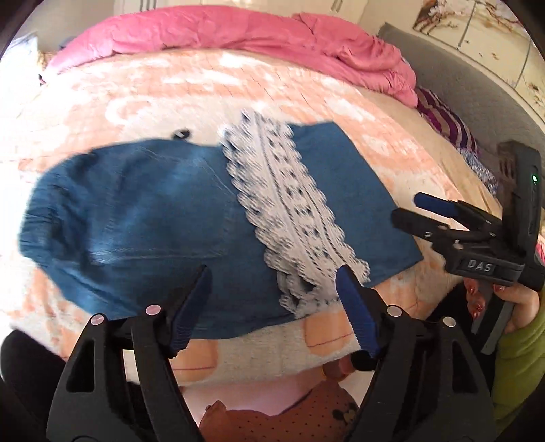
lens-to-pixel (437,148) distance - 53 cm
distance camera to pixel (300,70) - 49 cm
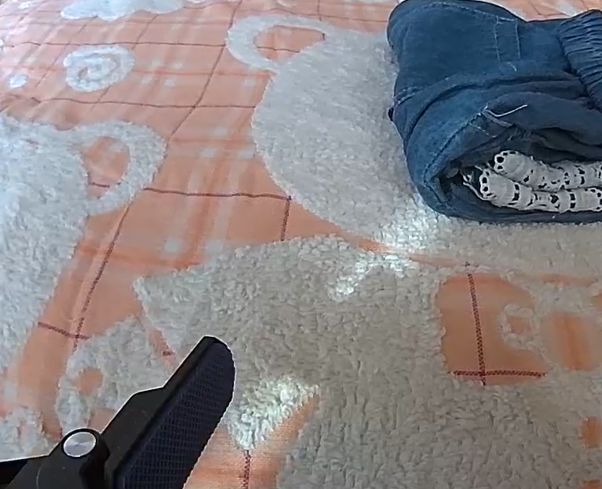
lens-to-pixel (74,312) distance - 18 cm
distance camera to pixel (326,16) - 38 cm
